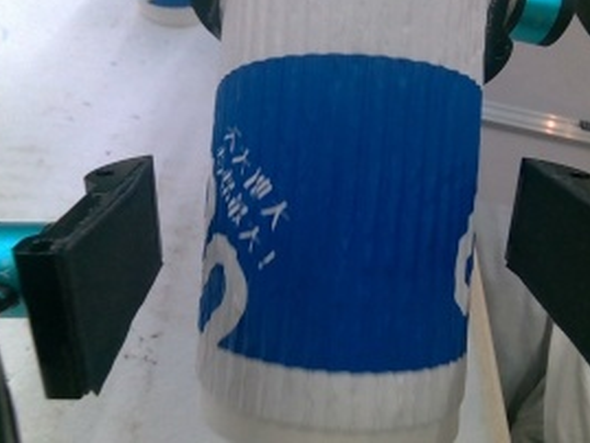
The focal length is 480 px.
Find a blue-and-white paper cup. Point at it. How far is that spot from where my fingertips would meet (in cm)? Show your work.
Where the fingertips would meet: at (332, 210), depth ≈ 11.4 cm
Blue-and-white paper cup: at (347, 110), depth ≈ 7.8 cm
Forward = object depth - fingertip depth = 7.8 - 11.4 = -3.6 cm
Right of the fingertips ≈ -0.1 cm
Down from the fingertips ≈ -1.9 cm
Total distance = √(forward² + right² + down²) = √((-3.6)² + (-0.1)² + (-1.9)²) = 4.1 cm
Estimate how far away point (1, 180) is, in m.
0.250
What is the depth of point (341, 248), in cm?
7.7
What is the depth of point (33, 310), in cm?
6.9
